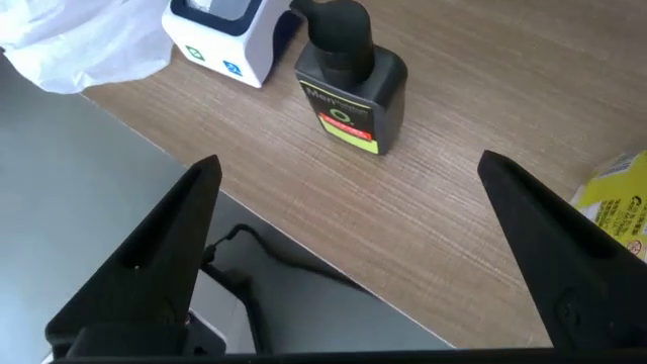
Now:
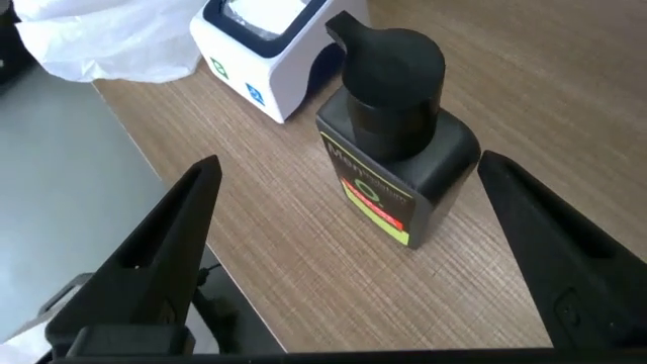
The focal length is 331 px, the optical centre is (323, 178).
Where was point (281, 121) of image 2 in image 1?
[259, 86]
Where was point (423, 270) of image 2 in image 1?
[393, 169]
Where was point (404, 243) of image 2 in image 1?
[376, 151]
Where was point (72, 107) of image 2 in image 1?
[23, 131]
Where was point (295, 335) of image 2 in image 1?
[315, 238]
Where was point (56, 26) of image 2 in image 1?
[43, 48]
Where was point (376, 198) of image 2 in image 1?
[347, 119]
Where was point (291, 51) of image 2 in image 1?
[256, 25]
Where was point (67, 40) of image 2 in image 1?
[56, 58]
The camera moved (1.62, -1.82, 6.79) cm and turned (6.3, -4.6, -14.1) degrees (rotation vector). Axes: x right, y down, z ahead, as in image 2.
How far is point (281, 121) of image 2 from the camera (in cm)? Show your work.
In image 1: (259, 86)
Lens distortion: small
Corrected for the turn = (259, 86) rotated by (-6.3, 4.6, 14.1) degrees = (306, 115)
Shift in x = 306 - 281 = 25 px
Pixels from centre = 306 - 323 = -17 px
Depth = (focal length · move right - pixels from centre · move ahead) / shift = (331 · 1.62 - (-17) · 6.79) / 25 = (536.22 - (-115.43)) / 25 = 651.65 / 25 = 26.1 cm
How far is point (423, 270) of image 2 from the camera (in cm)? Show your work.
In image 1: (393, 169)
Lens distortion: small
Corrected for the turn = (393, 169) rotated by (-6.3, 4.6, 14.1) degrees = (417, 226)
Shift in y = 226 - 270 = -44 px
Pixels from centre = 226 - 178 = 48 px
Depth = (focal length · move down - pixels from centre · move ahead) / shift = (331 · (-1.82) - 48 · 6.79) / (-44) = (-602.42 - 325.92) / (-44) = -928.34 / (-44) = 21.1 cm
